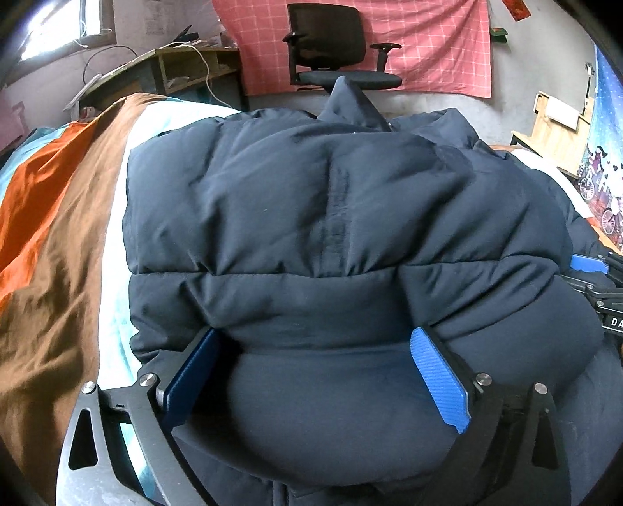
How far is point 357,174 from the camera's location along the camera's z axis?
0.093 metres

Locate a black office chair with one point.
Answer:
(334,51)

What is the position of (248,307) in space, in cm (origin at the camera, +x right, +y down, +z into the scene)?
(-2.6, 1.8, 9.3)

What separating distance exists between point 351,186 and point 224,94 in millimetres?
1599

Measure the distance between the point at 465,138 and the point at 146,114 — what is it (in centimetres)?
43.8

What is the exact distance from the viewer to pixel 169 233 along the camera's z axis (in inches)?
3.74

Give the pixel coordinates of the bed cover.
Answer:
[58, 241]

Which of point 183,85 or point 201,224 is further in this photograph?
point 183,85

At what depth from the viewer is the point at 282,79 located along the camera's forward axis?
1145 mm

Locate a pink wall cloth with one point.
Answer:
(435, 42)

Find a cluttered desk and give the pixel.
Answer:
(175, 70)

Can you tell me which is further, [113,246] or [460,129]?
[460,129]

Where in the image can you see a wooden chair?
(552, 124)

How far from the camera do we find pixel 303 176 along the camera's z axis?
0.301 ft

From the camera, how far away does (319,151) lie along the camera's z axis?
3.68 inches

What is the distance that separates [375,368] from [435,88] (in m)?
1.866

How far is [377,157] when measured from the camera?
0.093m

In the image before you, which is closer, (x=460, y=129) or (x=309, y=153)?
(x=309, y=153)

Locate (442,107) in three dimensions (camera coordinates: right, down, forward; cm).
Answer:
(95.8, -114.6, 129.6)

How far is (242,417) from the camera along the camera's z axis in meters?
0.082

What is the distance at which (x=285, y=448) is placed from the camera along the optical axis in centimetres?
7.3

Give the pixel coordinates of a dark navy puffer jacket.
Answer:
(331, 217)

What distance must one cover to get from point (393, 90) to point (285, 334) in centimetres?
176.2
